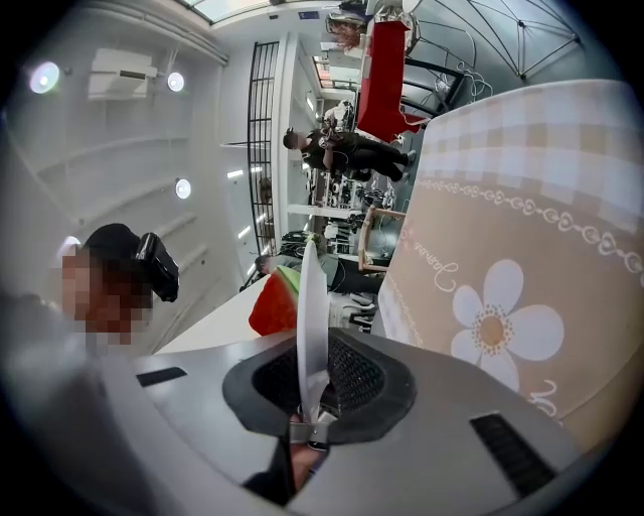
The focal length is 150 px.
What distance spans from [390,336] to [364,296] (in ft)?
7.355

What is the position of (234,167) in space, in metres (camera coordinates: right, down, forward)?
(-3.932, -3.776, 5.673)

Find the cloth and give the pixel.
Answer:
(504, 302)

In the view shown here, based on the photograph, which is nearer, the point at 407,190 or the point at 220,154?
the point at 407,190

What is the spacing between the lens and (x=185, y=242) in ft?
15.008

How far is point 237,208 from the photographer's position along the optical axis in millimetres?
6591

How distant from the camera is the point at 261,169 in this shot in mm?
4452

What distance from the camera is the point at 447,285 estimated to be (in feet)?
0.768

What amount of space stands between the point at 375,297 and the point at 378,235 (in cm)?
111.7

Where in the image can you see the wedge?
[275, 302]

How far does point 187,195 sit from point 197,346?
380.0 centimetres

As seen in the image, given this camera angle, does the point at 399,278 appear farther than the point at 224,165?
No

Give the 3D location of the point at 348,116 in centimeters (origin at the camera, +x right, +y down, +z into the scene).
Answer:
(41.1, -228.0, 202.4)

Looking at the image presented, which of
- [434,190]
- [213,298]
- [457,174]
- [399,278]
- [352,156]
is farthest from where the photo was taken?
[213,298]

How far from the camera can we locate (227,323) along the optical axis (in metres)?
2.306

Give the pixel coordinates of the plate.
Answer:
[313, 293]

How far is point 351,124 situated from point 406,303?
2.799 metres

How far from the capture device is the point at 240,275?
295.75 inches

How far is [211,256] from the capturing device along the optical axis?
599.9 centimetres

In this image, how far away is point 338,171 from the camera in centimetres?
162.5
